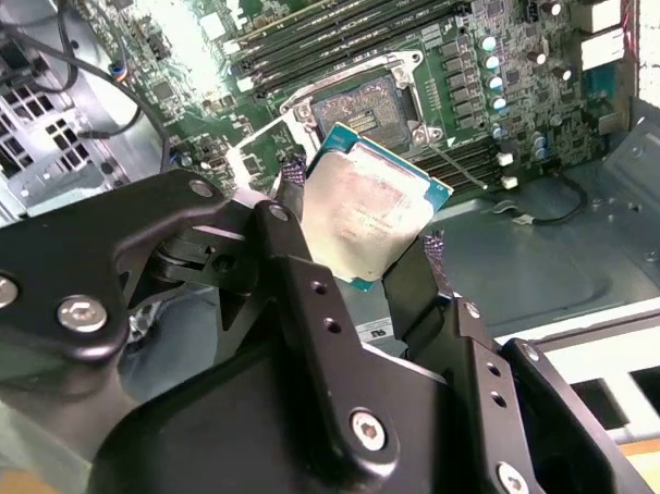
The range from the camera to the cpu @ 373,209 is 0.14 m.
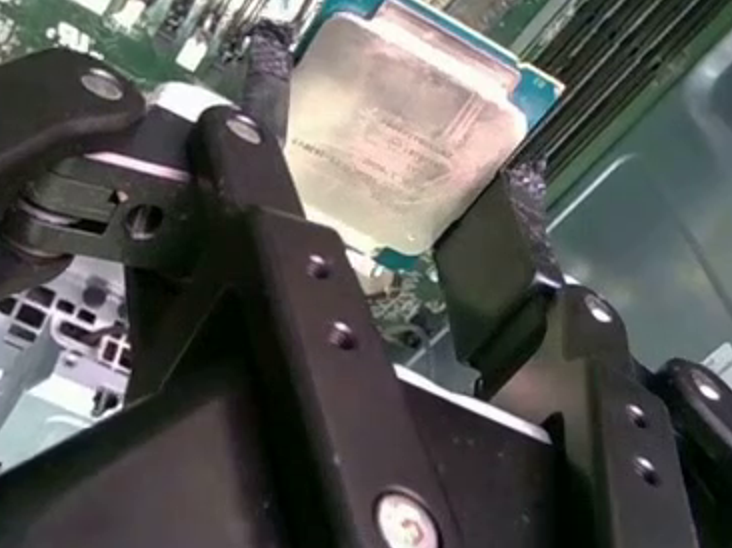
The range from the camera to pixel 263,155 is 0.11 m.
